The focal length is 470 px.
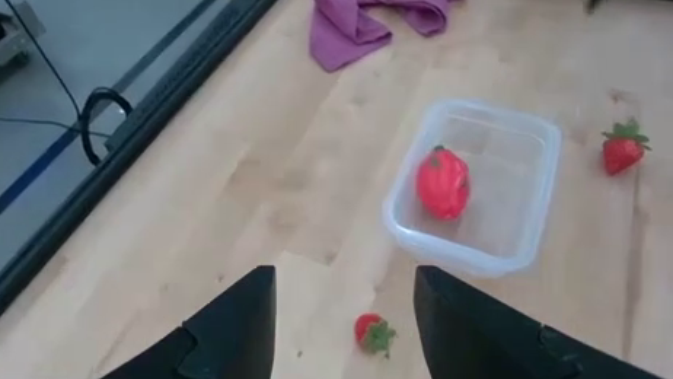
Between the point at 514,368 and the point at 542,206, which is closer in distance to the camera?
the point at 514,368

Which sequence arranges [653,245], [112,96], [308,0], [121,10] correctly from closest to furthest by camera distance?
[653,245] → [308,0] → [112,96] → [121,10]

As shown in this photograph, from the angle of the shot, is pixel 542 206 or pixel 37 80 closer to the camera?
pixel 542 206

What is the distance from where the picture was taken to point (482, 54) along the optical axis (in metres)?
0.596

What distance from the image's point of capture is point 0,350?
0.377 metres

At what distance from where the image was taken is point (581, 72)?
1.859 ft

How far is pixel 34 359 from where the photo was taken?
37.1 centimetres

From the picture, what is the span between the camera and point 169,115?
21.36 inches

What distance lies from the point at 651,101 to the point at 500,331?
564 mm

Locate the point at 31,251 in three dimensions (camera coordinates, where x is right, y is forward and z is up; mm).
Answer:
(-287, 422, -58)

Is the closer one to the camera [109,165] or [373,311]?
[373,311]

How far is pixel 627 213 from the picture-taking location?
439mm

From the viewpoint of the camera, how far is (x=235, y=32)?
62.8cm

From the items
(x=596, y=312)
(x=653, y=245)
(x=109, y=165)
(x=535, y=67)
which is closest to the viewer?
(x=596, y=312)

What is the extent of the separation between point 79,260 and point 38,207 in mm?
1422

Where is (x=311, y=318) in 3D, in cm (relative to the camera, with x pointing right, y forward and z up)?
(-2.2, 38.6, -10.7)

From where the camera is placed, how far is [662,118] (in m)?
0.512

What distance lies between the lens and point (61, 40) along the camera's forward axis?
2.207 m

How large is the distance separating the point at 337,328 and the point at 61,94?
6.687 ft

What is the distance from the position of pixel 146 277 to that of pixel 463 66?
1.416ft

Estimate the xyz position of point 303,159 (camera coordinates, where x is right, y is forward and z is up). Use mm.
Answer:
(-35, 499, 31)

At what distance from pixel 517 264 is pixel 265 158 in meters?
0.272

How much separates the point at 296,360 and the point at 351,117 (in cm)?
28.0
